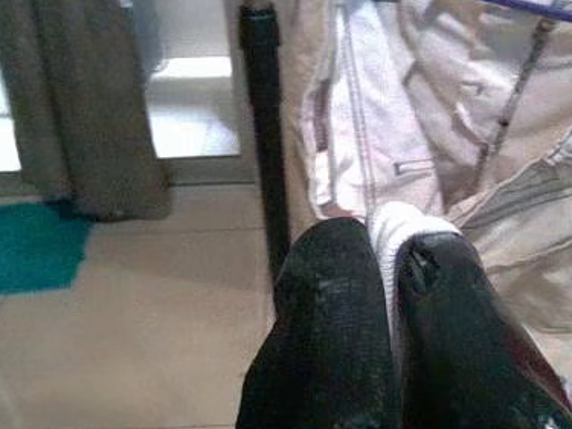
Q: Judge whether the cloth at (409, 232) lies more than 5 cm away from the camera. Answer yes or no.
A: Yes
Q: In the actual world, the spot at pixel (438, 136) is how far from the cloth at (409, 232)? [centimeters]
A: 44.0
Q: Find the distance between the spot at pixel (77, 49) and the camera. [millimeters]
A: 1133
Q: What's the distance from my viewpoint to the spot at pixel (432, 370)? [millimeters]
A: 64
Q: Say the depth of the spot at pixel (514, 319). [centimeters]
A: 6.9
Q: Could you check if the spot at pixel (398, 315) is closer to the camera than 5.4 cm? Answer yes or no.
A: No
